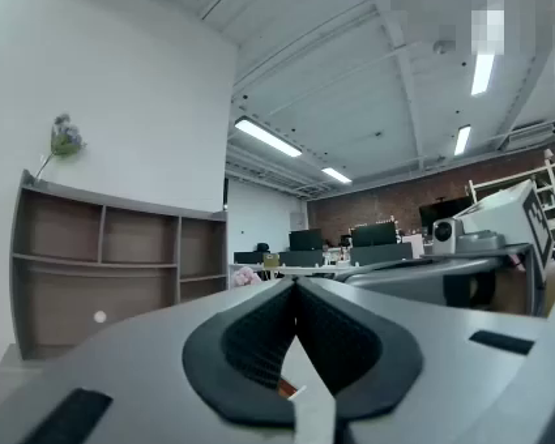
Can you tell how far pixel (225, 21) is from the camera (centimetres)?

110.3 cm

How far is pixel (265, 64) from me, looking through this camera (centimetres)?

159.4 cm

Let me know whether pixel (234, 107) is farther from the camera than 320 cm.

No

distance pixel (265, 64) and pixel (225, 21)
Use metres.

0.597 m

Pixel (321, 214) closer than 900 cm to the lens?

Yes

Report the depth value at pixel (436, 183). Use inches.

144.5 in

